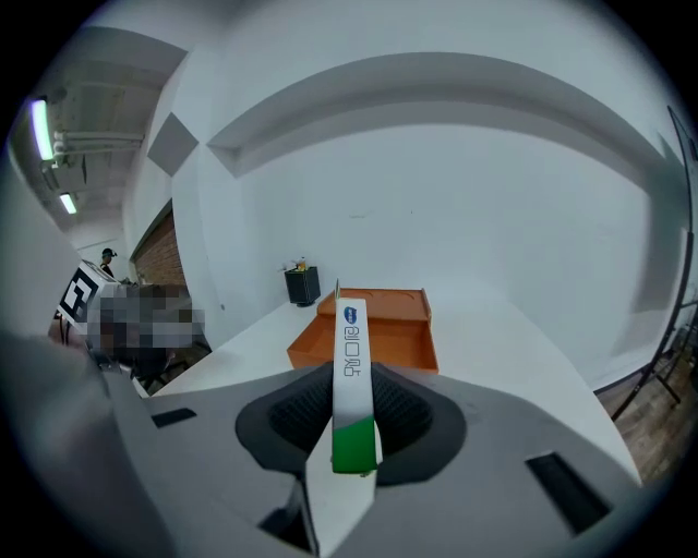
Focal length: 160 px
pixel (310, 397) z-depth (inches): 3
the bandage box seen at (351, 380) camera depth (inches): 4
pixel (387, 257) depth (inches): 23
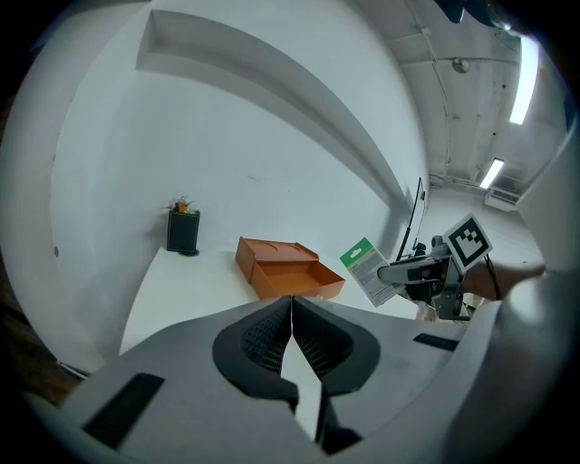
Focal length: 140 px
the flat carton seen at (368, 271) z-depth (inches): 10
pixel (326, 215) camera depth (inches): 35
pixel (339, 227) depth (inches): 40
